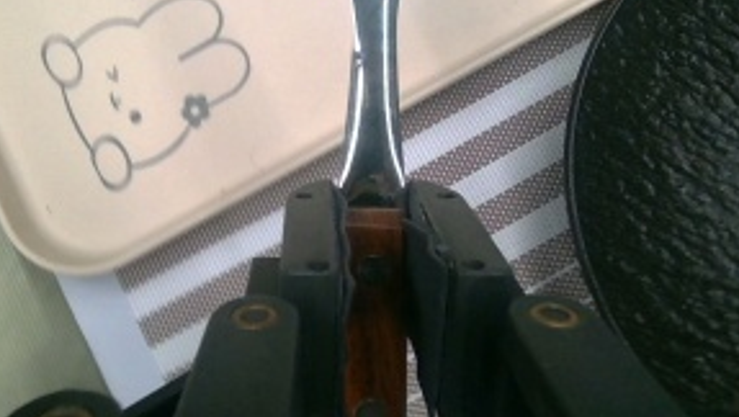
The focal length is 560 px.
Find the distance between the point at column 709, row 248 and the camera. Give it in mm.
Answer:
195 mm.
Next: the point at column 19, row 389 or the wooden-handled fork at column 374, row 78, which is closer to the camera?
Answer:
The wooden-handled fork at column 374, row 78.
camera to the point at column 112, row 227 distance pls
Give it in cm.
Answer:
20.3 cm.
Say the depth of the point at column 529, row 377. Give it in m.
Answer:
0.064 m.
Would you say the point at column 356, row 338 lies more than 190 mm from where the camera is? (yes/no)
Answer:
No.
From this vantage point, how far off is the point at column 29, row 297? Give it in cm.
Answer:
20.9 cm.
